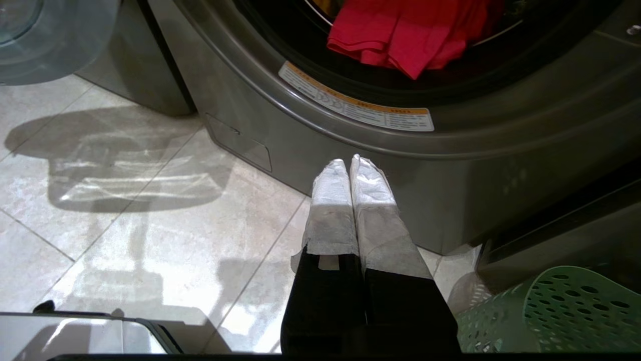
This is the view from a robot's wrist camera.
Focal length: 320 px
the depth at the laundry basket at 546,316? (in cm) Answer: 54.3 cm
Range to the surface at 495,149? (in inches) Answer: 15.5 in
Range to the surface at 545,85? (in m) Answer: 0.333 m
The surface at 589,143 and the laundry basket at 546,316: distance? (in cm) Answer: 35.9 cm
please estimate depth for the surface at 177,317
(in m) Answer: 0.645 m
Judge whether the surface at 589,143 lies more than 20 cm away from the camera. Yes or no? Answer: yes
